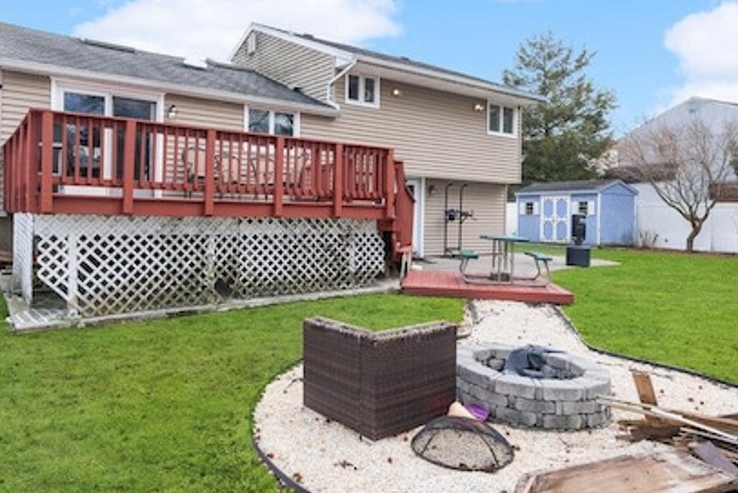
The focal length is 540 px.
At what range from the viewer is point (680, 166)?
20.6 m

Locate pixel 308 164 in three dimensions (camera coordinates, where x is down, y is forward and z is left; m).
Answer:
(-1.30, 8.32, 0.97)

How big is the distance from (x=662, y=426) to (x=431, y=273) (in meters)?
7.16

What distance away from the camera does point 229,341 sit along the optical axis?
610 cm

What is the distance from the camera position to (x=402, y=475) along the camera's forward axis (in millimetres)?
3331

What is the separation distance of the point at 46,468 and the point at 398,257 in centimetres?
753

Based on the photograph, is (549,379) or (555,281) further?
(555,281)

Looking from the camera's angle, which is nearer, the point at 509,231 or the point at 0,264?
the point at 0,264

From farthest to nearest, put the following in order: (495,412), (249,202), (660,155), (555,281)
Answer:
1. (660,155)
2. (555,281)
3. (249,202)
4. (495,412)

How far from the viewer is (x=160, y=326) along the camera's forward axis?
21.8ft

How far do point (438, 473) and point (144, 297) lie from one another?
5.19 meters

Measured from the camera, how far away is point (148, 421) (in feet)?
12.9

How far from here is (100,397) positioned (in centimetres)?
436

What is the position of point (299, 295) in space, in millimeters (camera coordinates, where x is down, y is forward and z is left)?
(746, 8556, 1130)

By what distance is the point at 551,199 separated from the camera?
2368 centimetres

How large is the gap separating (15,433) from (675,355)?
628 centimetres

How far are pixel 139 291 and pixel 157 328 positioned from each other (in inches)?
34.8

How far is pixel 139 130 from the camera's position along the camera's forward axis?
660cm

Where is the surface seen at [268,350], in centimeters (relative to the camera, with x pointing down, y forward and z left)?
(109, 583, 110)

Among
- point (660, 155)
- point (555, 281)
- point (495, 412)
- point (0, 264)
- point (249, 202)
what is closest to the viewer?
point (495, 412)

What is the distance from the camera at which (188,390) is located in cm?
460

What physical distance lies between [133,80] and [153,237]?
3.87 meters
